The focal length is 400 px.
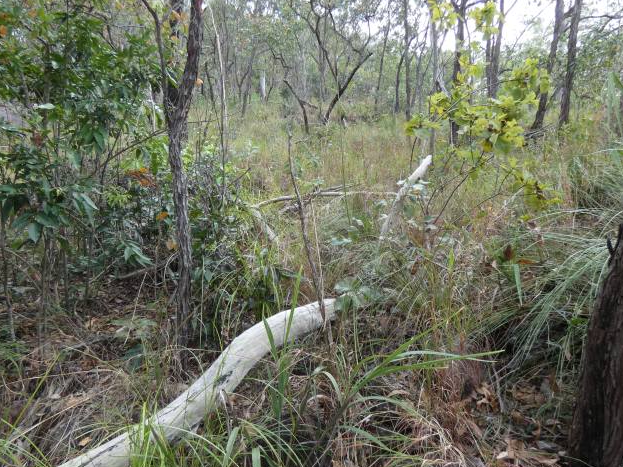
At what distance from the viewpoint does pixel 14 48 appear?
1942mm

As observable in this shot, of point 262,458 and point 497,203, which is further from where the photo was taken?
point 497,203

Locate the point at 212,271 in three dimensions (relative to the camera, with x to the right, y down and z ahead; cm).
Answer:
(-59, 23, 240)

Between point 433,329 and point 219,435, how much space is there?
37.2 inches

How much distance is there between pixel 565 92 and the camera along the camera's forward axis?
18.4ft

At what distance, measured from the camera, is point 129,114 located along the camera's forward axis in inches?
89.6

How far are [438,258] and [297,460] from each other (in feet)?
4.61

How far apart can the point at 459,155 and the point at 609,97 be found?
1406 millimetres

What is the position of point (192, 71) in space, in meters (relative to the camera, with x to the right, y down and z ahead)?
(-0.54, -0.74, 1.83)

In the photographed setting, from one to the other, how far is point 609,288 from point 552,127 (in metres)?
4.26

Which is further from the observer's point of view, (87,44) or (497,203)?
(497,203)

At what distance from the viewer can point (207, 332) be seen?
7.12ft

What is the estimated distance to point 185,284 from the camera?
2070 mm

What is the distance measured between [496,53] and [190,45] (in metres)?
9.81

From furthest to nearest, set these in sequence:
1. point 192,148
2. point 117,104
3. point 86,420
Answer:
1. point 192,148
2. point 117,104
3. point 86,420

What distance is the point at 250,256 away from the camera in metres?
2.44

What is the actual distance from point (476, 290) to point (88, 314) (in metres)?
2.38

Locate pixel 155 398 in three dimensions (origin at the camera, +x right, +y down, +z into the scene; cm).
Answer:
(-61, 65, 159)

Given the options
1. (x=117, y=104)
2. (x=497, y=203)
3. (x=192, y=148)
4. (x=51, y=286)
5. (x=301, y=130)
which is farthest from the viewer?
(x=301, y=130)

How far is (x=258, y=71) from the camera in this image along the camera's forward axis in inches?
679

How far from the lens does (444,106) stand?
223 cm

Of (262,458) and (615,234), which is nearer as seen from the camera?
(262,458)

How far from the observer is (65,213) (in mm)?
1945
